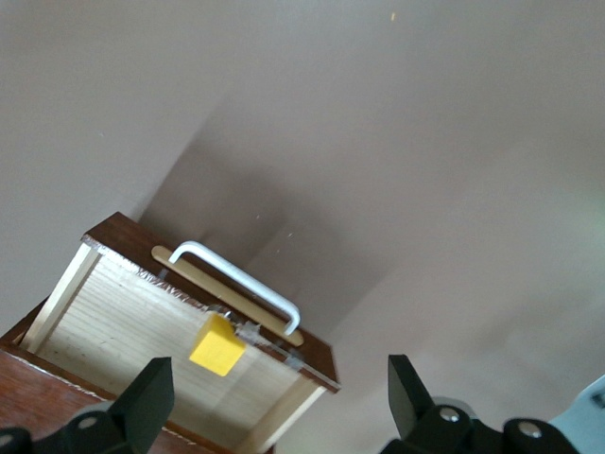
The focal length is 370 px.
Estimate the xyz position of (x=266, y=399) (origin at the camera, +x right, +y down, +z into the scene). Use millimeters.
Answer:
(-54, 238, 507)

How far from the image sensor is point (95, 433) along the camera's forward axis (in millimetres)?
98

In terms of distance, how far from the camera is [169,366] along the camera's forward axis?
14.9cm

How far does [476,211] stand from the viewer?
0.54m

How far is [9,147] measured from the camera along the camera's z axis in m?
0.49

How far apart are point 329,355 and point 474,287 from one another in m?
0.28

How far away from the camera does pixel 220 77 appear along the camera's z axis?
461mm

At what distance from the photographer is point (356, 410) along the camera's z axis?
69.3 cm

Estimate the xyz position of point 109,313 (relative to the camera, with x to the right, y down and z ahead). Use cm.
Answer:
(-24.2, 10.5, 45.0)

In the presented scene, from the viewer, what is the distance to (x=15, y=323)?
59.9 cm

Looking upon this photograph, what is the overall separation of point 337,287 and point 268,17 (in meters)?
0.39

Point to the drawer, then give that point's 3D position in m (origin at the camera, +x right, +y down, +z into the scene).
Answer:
(124,318), at (-0.225, 0.112, 0.453)

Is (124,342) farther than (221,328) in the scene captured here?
Yes

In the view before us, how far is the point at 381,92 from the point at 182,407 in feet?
1.64

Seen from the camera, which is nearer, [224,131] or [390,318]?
[224,131]

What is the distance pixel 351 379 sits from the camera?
2.169 feet

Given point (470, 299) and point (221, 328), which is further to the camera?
point (470, 299)

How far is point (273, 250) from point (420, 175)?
0.785ft
